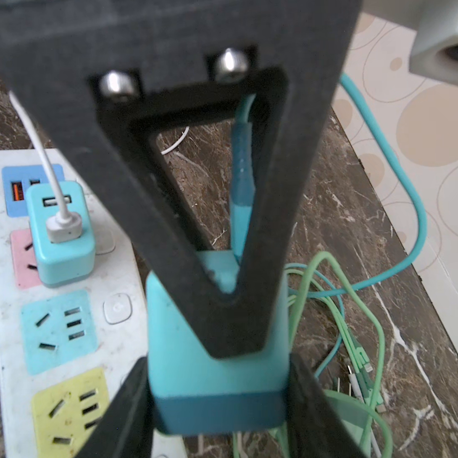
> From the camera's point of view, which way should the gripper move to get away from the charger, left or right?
right
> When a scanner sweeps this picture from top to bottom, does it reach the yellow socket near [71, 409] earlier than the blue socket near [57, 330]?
no
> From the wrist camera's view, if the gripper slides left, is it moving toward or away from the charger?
toward
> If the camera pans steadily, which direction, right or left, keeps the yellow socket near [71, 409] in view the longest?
left
